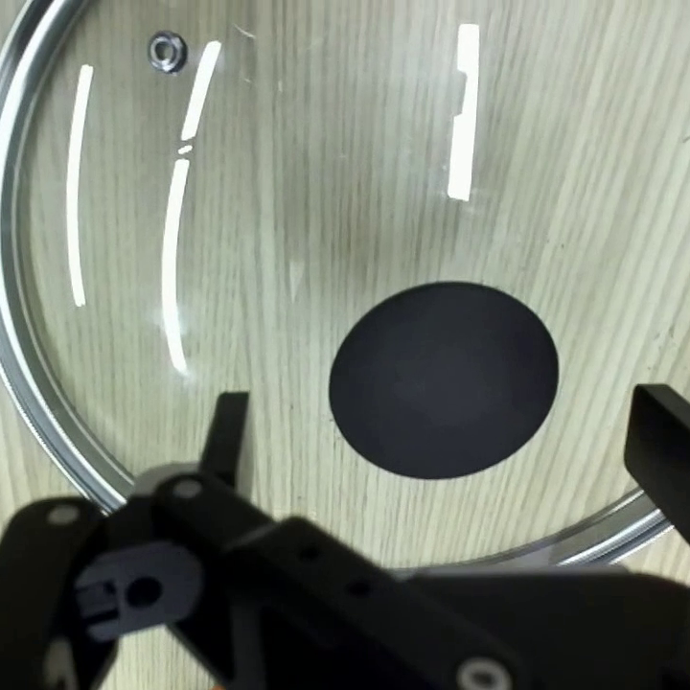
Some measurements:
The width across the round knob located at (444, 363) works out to 6 centimetres.
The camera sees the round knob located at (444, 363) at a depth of 17 centimetres.
